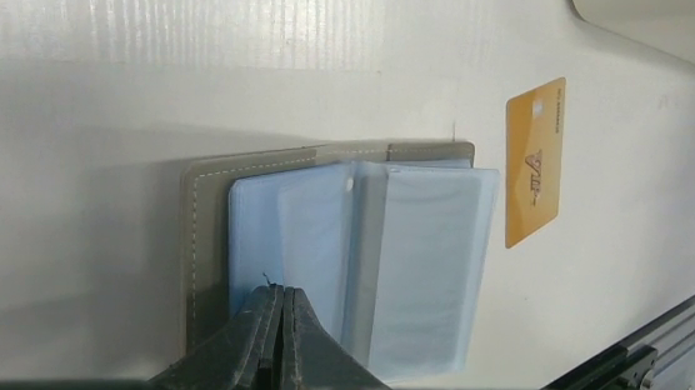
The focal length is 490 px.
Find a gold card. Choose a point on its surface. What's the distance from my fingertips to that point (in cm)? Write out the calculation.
Where the fingertips would meet: at (285, 293), depth ≈ 15.0 cm
Gold card: at (535, 113), depth ≈ 25.8 cm
Ahead = object depth − fingertip depth = 25.8 − 15.0 = 10.8 cm
Right of the fingertips ≈ 12.9 cm
Down from the fingertips ≈ -8.3 cm
Distance = √(ahead² + right² + down²) = √(10.8² + 12.9² + (-8.3)²) = 18.8 cm
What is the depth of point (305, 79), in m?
0.171
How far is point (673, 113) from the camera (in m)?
0.363
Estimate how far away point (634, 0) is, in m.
0.219
